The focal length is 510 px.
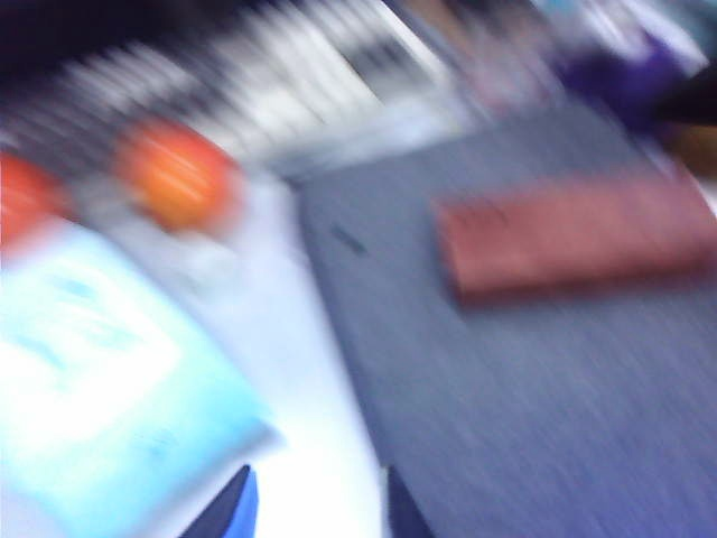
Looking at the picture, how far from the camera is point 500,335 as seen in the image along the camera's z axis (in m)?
0.307

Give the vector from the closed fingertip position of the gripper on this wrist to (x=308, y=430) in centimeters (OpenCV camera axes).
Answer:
(-2.6, 5.7, 20.7)

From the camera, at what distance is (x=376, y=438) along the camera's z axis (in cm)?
27.5

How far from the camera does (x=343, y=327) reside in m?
0.315

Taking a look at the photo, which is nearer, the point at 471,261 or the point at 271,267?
the point at 471,261

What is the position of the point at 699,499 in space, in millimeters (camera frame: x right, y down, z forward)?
(161, 111, 246)

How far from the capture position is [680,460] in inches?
10.14

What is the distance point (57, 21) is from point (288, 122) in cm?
24.9

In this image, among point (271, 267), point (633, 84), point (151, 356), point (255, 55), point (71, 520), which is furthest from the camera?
point (255, 55)

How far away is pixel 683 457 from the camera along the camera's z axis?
258mm

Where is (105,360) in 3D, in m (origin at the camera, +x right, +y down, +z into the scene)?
(-0.148, 0.051, 0.289)

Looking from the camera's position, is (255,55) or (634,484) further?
(255,55)

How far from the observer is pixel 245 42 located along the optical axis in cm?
49.0

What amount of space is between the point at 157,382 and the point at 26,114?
30.2 cm

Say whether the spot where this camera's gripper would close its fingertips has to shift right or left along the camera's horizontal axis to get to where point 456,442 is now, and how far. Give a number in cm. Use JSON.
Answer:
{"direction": "right", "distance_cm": 5.6}

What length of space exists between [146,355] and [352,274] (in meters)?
0.134

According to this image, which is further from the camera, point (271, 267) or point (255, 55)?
point (255, 55)

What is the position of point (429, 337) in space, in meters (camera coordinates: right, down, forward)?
(0.037, 0.041, 0.309)

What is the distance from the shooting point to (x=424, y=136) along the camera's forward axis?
1.351 ft

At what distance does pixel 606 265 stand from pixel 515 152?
0.428 ft

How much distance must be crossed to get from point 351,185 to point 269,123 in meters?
0.107

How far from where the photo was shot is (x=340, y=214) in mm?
370

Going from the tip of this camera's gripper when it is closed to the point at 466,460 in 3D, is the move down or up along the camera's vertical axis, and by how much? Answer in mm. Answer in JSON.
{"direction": "down", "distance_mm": 61}

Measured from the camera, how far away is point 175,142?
36.3 cm

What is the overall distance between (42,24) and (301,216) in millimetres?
335

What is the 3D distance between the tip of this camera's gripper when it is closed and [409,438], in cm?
18.8

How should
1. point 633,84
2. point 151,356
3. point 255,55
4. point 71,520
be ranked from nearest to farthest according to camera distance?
point 71,520 → point 151,356 → point 633,84 → point 255,55
